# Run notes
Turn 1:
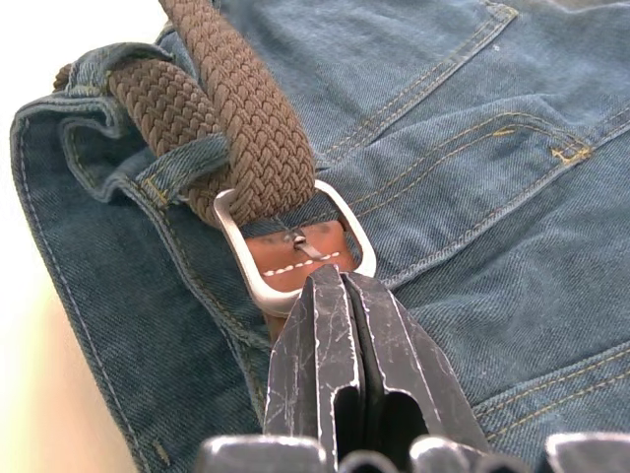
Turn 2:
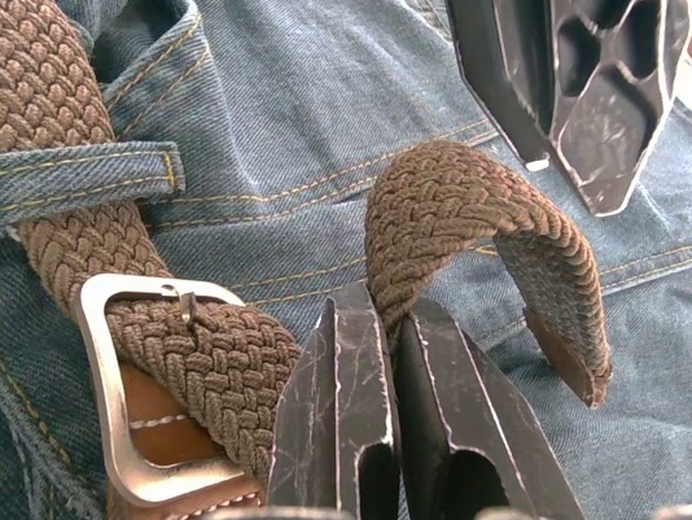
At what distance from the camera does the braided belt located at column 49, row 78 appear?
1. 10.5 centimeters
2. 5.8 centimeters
1
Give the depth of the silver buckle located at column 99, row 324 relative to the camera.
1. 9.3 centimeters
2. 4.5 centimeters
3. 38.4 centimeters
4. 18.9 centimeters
1
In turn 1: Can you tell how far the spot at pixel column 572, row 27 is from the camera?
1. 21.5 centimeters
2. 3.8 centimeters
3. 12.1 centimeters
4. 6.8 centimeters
1
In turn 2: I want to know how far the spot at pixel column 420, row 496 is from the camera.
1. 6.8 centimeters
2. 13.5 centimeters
1
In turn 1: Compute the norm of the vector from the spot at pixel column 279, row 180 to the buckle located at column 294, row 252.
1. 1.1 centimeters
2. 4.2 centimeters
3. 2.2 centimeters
3
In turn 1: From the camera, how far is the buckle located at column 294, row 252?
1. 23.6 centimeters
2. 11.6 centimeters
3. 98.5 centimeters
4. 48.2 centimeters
2
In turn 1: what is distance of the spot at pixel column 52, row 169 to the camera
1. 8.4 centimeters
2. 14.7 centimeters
2
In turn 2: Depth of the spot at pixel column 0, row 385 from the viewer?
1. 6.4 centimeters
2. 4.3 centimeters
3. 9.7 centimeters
3
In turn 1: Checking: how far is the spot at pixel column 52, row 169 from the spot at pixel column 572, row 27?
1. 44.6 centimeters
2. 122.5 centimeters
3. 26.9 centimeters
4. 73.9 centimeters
3
